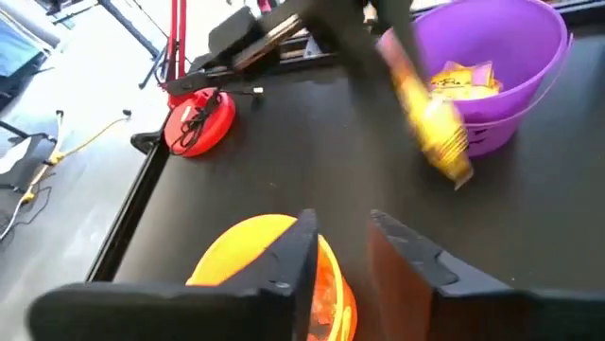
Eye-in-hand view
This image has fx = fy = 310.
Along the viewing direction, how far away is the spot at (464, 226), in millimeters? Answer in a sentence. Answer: The depth of the spot at (464, 226) is 321 mm.
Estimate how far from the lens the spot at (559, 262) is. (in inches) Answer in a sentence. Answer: The spot at (559, 262) lies at roughly 10.8 in from the camera.
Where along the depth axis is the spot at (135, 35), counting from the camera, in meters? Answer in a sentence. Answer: The depth of the spot at (135, 35) is 2.620 m.
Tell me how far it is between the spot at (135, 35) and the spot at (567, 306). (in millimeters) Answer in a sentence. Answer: The spot at (135, 35) and the spot at (567, 306) are 3221 mm apart.
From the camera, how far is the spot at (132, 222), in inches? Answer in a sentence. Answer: The distance between the lens and the spot at (132, 222) is 21.0 in.
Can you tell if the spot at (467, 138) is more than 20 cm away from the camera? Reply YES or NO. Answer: YES
